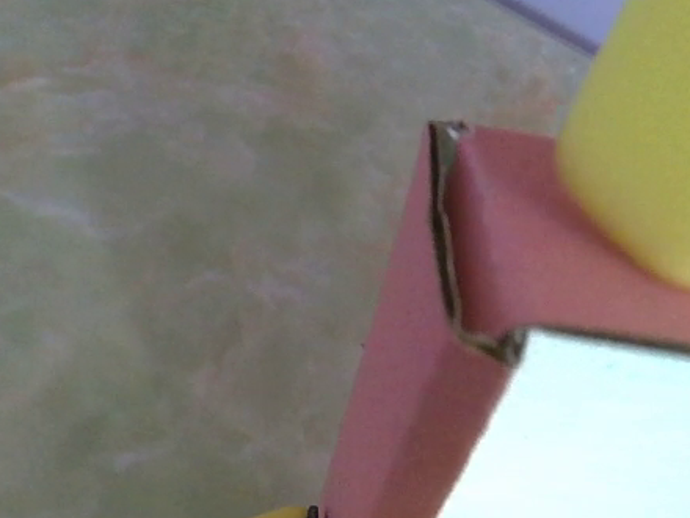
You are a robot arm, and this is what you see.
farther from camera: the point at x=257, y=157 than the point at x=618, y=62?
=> Yes.
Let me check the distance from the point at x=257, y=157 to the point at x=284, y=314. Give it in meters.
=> 0.088
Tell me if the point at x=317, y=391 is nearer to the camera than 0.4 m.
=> Yes.
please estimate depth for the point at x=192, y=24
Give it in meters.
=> 0.340
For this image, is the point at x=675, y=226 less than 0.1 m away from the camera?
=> Yes.
